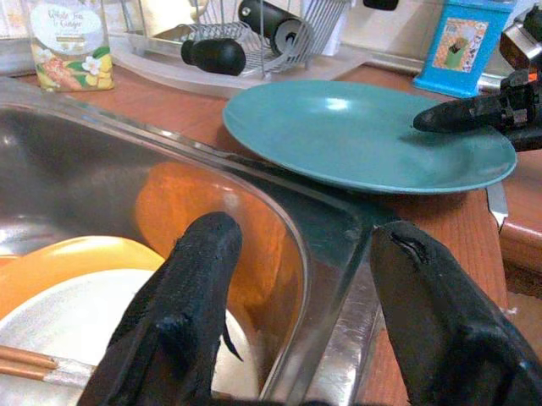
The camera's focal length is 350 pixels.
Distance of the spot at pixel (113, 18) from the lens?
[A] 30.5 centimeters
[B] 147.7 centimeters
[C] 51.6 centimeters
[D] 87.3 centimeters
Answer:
C
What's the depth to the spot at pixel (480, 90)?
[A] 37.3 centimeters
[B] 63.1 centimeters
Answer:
B
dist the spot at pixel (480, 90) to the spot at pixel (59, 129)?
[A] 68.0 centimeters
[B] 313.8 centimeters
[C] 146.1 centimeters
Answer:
A
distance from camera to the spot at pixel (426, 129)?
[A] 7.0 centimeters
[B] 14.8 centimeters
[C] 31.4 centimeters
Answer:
C
